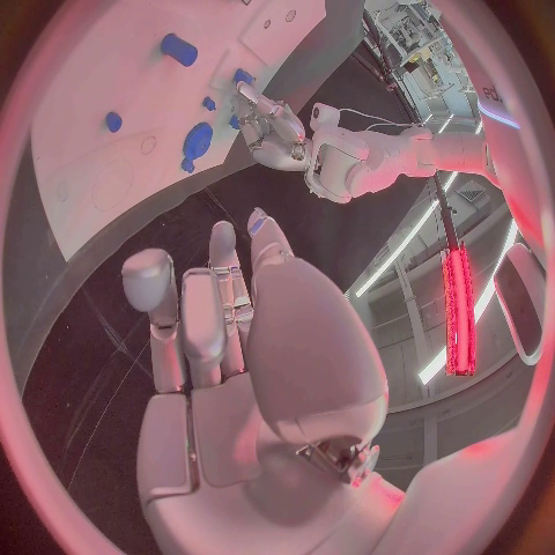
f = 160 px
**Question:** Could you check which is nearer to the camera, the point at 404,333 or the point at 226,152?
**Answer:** The point at 226,152.

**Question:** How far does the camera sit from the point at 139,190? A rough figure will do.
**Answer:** 18 centimeters.

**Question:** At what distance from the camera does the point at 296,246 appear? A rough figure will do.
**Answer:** 115 centimeters.

